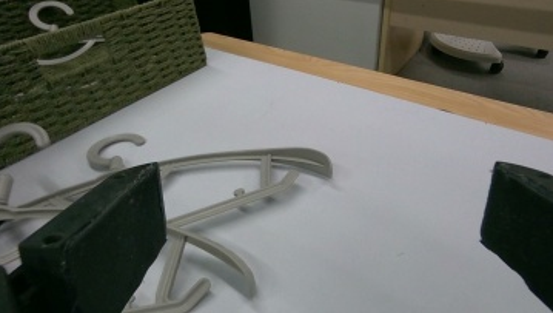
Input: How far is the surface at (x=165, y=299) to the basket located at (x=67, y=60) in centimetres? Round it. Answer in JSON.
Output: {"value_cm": 32}
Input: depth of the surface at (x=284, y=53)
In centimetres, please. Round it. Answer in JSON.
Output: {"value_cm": 60}
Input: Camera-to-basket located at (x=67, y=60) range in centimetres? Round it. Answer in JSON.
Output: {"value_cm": 41}
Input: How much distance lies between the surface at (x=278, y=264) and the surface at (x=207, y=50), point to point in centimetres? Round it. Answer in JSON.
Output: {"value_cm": 47}
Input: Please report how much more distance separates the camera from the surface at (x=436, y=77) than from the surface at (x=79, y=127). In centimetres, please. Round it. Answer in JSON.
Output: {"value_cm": 117}
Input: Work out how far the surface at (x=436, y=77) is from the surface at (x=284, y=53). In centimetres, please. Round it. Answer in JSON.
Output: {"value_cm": 129}
